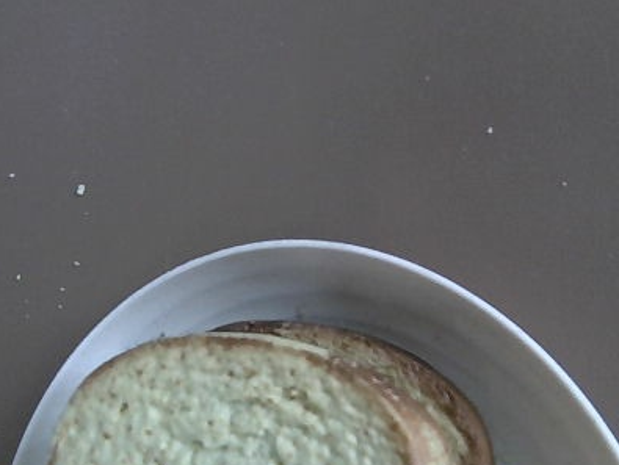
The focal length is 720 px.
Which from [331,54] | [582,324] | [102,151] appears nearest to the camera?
[582,324]

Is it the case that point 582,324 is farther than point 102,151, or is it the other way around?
point 102,151

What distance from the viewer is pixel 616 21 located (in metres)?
0.210

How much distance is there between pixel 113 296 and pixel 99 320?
11mm

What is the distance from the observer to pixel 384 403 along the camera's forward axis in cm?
16.2

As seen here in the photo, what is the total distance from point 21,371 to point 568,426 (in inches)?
8.27

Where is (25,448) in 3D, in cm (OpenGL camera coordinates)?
(-10.8, -8.3, -27.3)

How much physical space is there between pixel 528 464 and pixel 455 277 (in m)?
0.057

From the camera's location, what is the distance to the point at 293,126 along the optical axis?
253 mm

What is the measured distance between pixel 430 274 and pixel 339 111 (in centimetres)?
7.0

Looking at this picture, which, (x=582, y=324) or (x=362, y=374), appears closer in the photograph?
(x=362, y=374)

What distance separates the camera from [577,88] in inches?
8.30

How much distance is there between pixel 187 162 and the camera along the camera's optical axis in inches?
10.71

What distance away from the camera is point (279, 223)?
9.75 inches

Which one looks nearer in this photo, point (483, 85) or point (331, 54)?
point (483, 85)

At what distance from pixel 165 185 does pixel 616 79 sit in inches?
6.23

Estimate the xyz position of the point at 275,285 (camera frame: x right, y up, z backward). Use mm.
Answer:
(-11, -16, -221)

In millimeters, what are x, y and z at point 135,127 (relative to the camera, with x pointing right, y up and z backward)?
(-68, 41, -288)

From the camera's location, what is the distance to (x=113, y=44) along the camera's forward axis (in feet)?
0.995

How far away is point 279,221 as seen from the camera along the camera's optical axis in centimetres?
24.8

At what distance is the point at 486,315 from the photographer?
0.657 ft

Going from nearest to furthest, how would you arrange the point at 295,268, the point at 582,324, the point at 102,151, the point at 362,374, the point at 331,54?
the point at 362,374 → the point at 582,324 → the point at 295,268 → the point at 331,54 → the point at 102,151

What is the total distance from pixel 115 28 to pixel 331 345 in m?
0.175
